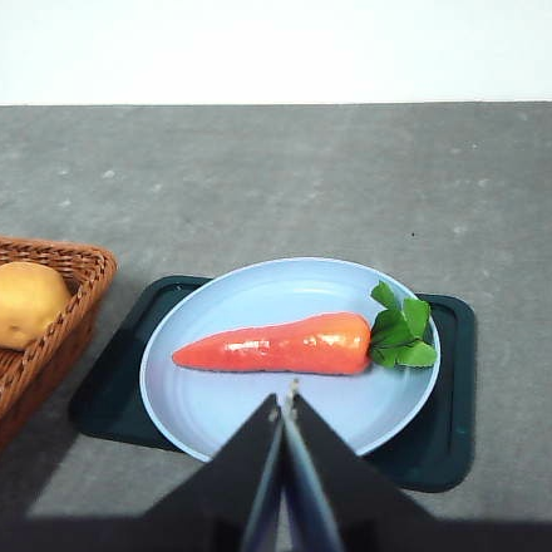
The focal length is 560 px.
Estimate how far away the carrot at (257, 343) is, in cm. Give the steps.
True size ≈ 12.5 cm
Edge pixels: (188, 343), (368, 343)
Size in pixels = 368 - 188 = 180 px
Depth = focal length × true size / size in pixels = 560 × 12.5 / 180 = 38.9 cm
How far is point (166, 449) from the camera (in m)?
0.366
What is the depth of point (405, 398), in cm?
35.4
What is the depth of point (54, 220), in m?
0.609
